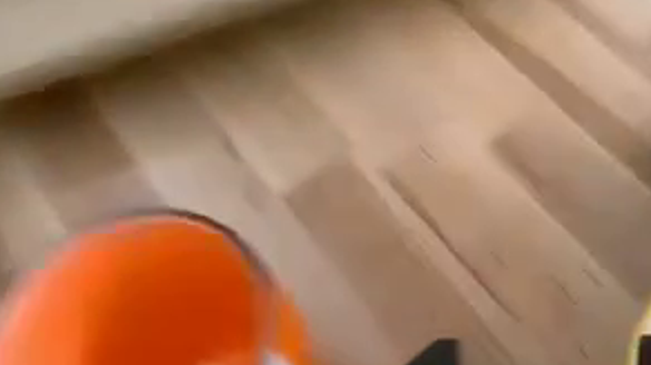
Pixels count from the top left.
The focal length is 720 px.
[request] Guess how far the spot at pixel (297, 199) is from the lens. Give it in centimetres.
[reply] 35.8 cm
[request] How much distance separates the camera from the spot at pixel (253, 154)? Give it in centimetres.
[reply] 37.9 cm
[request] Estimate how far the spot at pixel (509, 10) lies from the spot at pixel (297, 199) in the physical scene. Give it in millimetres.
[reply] 154 mm
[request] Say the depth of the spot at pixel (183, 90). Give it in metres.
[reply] 0.412 m
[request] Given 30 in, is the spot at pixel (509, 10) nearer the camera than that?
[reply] yes
